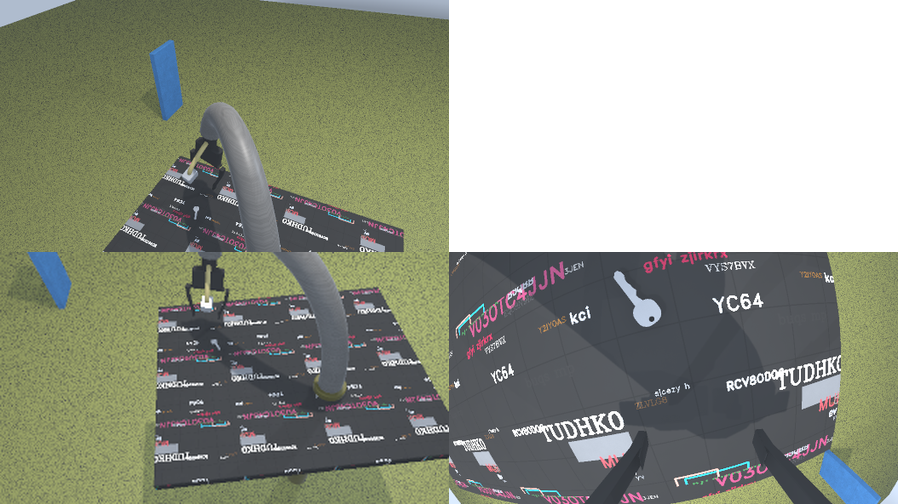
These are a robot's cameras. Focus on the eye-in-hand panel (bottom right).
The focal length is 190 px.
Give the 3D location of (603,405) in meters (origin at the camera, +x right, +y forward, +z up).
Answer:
(-0.057, 0.146, -0.022)

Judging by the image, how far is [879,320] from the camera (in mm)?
760

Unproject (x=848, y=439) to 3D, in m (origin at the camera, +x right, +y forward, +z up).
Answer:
(1.394, 1.008, -0.496)

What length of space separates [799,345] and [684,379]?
0.341 feet

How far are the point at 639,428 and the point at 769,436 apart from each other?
121 millimetres

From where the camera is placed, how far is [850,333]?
0.790 m

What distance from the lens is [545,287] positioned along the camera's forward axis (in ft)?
0.390

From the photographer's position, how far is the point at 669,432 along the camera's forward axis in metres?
0.153

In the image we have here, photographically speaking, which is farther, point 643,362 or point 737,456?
point 737,456

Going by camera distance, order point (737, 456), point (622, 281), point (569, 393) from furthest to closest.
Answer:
point (737, 456), point (569, 393), point (622, 281)

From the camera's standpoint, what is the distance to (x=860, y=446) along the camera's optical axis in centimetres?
105.4

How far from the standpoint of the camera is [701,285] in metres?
0.124

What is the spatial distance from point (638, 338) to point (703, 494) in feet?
0.550

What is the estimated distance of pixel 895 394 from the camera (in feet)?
3.087

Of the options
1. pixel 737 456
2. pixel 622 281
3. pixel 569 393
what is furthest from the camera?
pixel 737 456

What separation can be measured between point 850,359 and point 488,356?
4.905 feet

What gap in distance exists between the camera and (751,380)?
0.144 m

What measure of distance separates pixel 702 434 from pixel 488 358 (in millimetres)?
228

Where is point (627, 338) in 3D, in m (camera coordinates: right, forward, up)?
(-0.033, 0.133, 0.028)

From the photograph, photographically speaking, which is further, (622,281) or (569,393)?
(569,393)

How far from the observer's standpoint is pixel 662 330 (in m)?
0.132

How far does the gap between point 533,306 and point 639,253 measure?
3.84 inches
